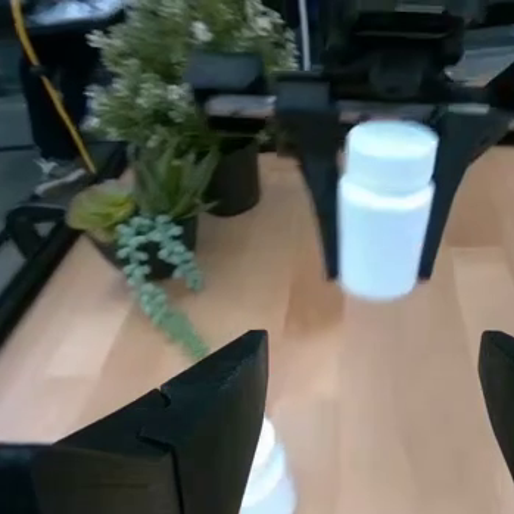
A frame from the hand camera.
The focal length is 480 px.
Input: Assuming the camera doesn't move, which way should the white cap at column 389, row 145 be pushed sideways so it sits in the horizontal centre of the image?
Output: left
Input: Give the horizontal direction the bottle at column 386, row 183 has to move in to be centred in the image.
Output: left
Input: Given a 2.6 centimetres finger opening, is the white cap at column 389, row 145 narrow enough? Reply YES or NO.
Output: NO.
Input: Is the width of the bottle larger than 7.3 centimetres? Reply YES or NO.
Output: NO.
